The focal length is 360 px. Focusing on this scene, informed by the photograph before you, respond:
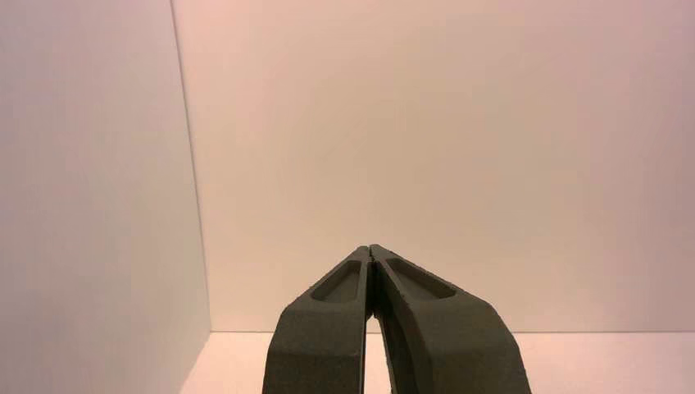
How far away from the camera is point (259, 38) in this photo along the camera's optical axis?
0.486 m

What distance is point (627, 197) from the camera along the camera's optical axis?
1.772 ft

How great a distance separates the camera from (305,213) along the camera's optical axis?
0.556m

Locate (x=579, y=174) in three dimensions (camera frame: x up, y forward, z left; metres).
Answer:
(0.039, 0.531, -0.350)

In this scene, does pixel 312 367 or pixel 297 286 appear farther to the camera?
pixel 297 286

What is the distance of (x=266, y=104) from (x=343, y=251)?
0.834 ft

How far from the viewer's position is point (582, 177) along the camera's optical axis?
1.749 ft

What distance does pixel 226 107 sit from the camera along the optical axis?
51.3 cm

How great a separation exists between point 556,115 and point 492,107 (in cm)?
9.5

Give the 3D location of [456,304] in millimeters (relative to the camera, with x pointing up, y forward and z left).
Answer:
(-25, 86, -27)

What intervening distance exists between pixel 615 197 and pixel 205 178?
0.631m

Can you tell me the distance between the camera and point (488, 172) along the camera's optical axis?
1.744ft

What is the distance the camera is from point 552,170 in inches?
20.87

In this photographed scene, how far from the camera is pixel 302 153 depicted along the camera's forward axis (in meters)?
0.528

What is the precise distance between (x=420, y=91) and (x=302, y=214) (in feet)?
0.831

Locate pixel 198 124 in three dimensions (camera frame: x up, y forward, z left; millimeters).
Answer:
(111, 521, 218)

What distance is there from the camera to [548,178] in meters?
0.533

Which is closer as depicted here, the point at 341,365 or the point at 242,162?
the point at 341,365

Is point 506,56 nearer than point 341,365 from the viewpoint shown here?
No

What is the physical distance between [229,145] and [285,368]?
0.502m

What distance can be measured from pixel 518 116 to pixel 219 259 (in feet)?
1.681
